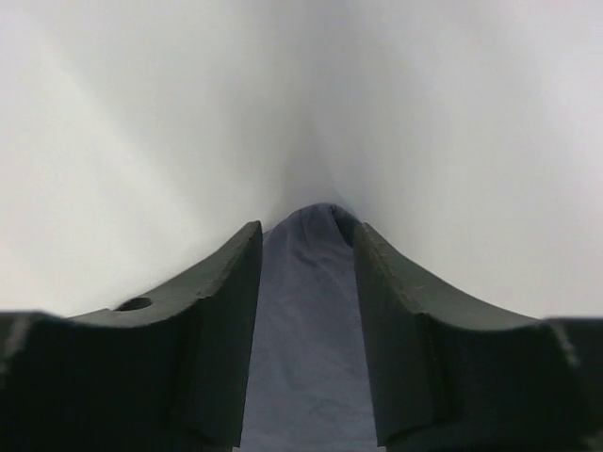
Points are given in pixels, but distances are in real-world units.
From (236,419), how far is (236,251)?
0.162ft

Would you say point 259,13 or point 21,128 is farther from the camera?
point 21,128

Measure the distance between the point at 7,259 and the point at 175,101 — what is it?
17.7 cm

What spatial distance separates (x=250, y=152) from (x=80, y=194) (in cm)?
11.6

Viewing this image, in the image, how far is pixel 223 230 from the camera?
0.650 feet

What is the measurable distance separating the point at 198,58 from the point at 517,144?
15.1 centimetres

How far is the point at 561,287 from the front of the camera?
0.158 metres

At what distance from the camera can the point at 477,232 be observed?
162 mm

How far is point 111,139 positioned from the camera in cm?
20.5

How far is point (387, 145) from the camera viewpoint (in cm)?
16.5

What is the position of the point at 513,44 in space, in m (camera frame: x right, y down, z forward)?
(0.081, -0.072, 0.142)

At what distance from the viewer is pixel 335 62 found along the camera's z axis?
163 mm

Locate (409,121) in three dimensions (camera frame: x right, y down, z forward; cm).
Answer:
(4.5, -4.6, 16.0)

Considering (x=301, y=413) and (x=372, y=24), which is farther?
(x=301, y=413)

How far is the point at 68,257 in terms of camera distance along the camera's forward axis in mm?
235

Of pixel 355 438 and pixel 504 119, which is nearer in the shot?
pixel 504 119

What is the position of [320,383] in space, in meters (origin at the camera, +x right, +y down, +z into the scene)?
(0.008, 0.086, 0.204)

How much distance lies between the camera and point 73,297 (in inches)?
9.54

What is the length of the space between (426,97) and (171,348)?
14.2 centimetres

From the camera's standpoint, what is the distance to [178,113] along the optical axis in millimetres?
190

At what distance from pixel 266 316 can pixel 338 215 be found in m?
0.068
